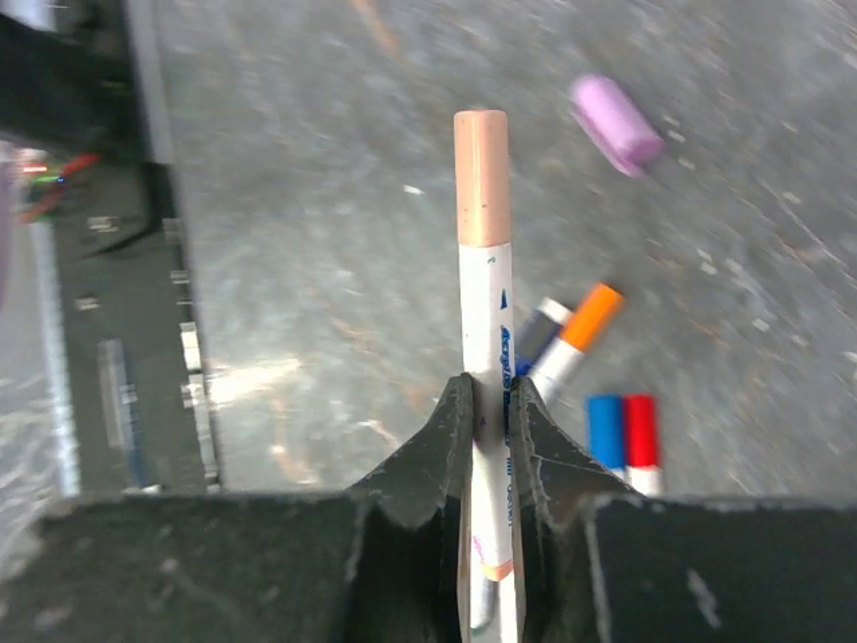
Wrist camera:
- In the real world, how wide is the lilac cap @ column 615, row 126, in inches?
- Something like 0.8 inches.
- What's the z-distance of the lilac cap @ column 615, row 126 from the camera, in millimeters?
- About 244 millimeters.
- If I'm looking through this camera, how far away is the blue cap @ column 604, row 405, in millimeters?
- I'd estimate 246 millimeters.
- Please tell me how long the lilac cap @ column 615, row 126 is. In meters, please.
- 0.046 meters.
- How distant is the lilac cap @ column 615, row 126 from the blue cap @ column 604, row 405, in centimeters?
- Somewhere around 11.8 centimeters.
